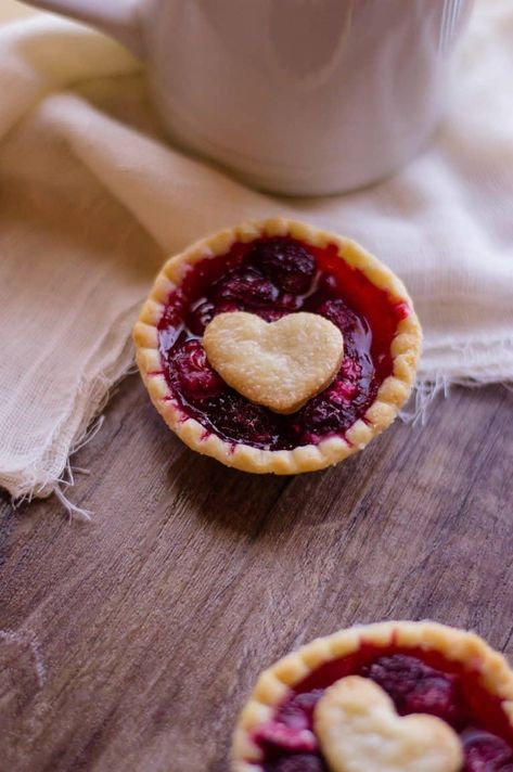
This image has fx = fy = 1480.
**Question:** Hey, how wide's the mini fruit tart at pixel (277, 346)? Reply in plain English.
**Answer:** Something like 2.9 in.

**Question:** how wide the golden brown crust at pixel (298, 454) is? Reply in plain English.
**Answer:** I'd estimate 2.9 in.

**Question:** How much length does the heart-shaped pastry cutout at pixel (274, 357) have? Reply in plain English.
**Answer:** It's about 1.4 in long.

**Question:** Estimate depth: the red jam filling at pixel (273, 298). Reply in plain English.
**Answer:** Roughly 15.7 in from the viewpoint.

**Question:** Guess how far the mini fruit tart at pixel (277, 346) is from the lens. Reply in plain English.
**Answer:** Somewhere near 15.2 in.

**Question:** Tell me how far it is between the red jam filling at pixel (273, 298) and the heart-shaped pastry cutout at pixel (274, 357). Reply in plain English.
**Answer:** I get 0.9 in.

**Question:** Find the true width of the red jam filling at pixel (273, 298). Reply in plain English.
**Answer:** 2.6 in

